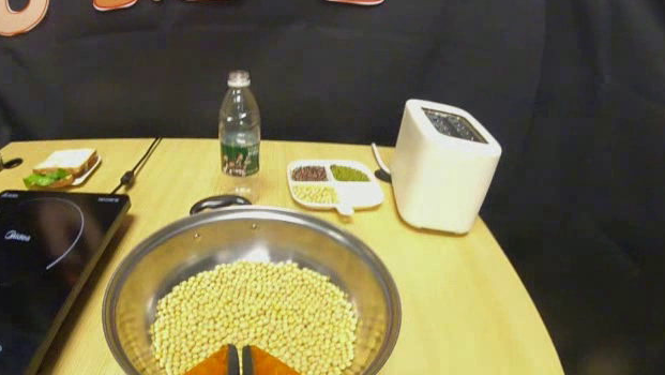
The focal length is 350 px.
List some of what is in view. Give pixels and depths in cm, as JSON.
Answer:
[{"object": "black induction cooktop", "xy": [15, 275], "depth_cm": 22.8}]

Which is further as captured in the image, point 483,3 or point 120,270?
point 483,3

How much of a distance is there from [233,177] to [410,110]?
1.027 feet

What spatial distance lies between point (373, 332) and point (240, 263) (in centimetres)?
17.2

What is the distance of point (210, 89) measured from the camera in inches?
28.18

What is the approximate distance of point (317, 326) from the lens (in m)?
0.304

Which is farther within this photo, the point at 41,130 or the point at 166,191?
the point at 41,130

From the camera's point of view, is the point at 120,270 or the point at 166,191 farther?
the point at 166,191

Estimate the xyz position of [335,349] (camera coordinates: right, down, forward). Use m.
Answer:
(0.012, 0.166, 0.282)

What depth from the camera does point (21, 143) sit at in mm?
627

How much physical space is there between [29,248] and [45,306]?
0.367 ft

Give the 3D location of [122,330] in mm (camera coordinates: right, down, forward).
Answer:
(-169, 139, 224)

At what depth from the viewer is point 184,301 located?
11.84 inches

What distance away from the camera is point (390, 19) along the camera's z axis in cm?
70.2

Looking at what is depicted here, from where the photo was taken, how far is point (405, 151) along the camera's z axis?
0.560 metres

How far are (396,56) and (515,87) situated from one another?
14.00 inches

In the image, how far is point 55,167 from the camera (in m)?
0.445

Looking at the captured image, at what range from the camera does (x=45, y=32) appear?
53.8cm
